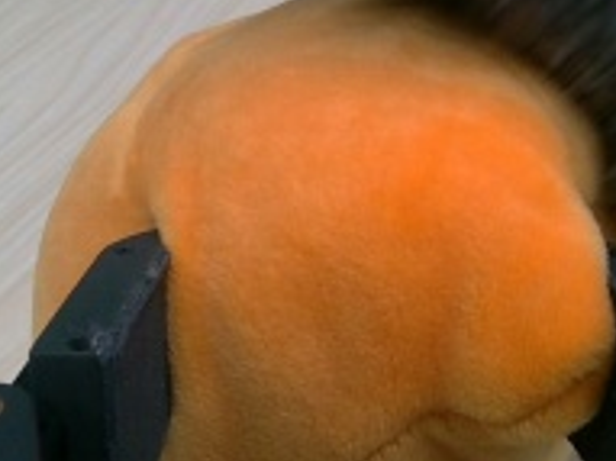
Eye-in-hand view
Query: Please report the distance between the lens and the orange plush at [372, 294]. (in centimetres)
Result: 7.8 cm
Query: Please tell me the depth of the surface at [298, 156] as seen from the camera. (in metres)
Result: 0.083 m
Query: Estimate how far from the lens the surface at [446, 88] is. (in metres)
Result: 0.088 m
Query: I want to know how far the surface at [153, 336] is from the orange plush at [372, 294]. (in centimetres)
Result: 2.6 cm
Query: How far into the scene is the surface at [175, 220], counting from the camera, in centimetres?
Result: 8.7 cm
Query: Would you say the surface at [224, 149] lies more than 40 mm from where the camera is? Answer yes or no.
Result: yes
